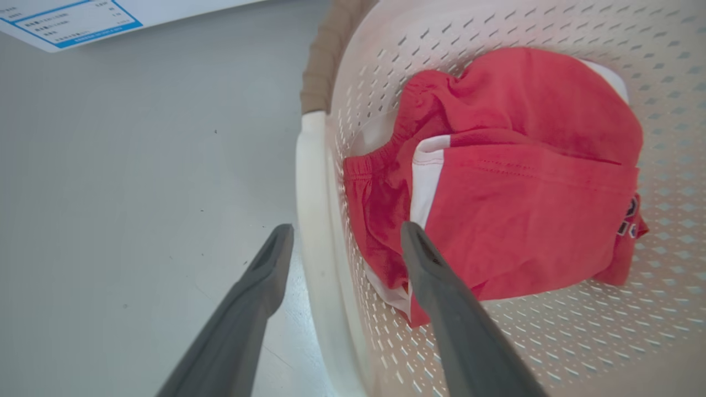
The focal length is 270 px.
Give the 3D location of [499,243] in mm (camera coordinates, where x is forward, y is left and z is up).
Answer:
(175, -96, -22)

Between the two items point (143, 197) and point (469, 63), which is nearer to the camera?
point (469, 63)

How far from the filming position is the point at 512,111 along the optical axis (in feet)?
0.59

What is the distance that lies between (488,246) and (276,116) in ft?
0.69

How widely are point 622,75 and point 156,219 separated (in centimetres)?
41.6

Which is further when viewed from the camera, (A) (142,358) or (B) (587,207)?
(A) (142,358)

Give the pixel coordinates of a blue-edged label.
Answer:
(71, 17)

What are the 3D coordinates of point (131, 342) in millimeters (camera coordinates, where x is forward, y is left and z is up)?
(267, 227, -137)

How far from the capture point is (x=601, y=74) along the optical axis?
0.19 metres

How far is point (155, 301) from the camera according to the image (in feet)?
0.87

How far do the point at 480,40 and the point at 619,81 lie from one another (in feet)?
0.43

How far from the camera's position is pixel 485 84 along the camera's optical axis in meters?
0.17

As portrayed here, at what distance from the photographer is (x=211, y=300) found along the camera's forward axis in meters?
0.27

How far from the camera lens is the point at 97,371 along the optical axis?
10.45 inches

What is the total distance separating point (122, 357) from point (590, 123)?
1.535 ft

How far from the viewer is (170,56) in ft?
0.78

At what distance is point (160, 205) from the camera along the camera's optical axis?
0.26 m

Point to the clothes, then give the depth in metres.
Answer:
(524, 193), 0.167 metres
